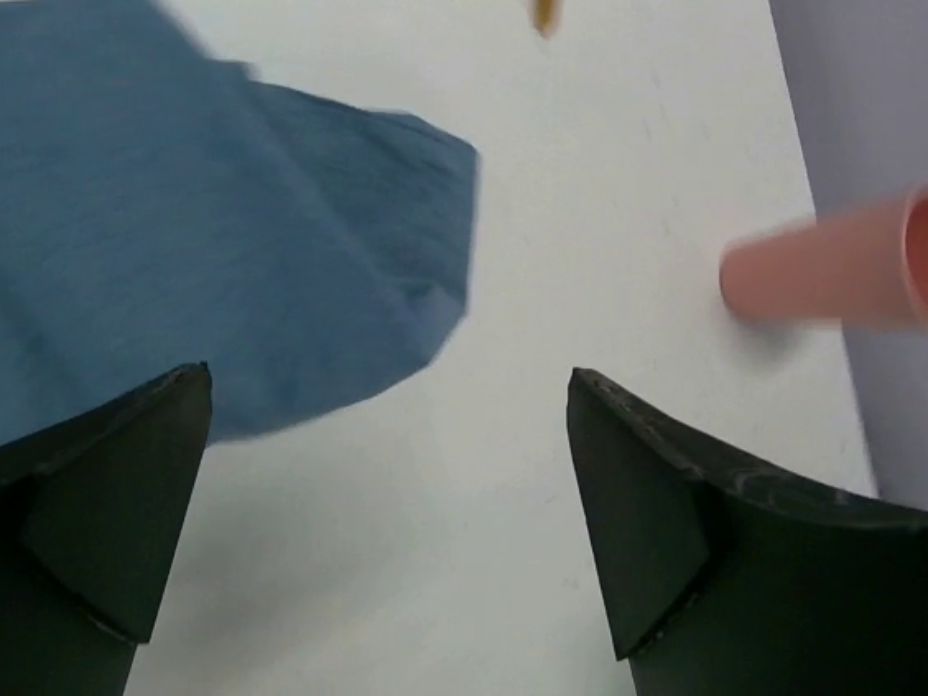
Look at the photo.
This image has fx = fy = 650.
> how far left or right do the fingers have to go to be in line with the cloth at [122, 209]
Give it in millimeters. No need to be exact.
Left by 104 mm.
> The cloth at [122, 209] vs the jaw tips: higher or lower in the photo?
Higher.
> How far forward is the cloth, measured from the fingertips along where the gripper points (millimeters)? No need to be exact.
About 101 mm.
